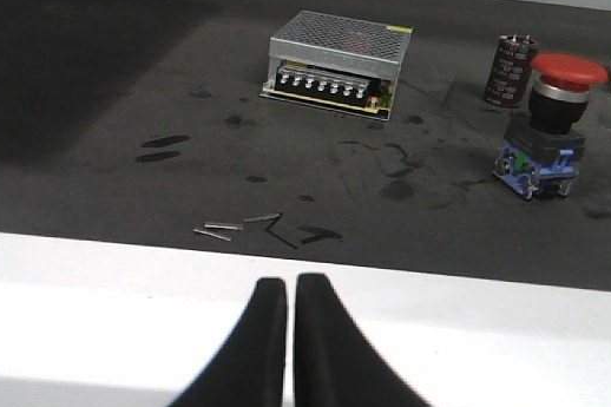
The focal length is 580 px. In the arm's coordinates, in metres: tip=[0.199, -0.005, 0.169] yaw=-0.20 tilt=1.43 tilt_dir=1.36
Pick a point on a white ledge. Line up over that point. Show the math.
White ledge: pixel (45, 302)
Where the gripper would land: below the picture
Gap right in the picture ≈ -0.076 m
Gap up in the picture ≈ 0.061 m
Picture right, in the arm's axes = (cos(yaw), sin(yaw)) = (cos(-0.20), sin(-0.20)) = (0.980, -0.199)
Picture up, in the arm's axes = (-sin(yaw), cos(yaw)) = (0.199, 0.980)
Move = gap right * picture right + gap up * picture up = -0.076 * (0.980, -0.199) + 0.061 * (0.199, 0.980) = (-0.062, 0.075) m
New position = tip + move = (0.199, -0.005) + (-0.062, 0.075) = (0.137, 0.070) m
Length of the move = sqrt((-0.062)^2 + 0.075^2) = 0.097 m
Lined up already (within 0.02 m)? 0.097 >= 0.02, so no
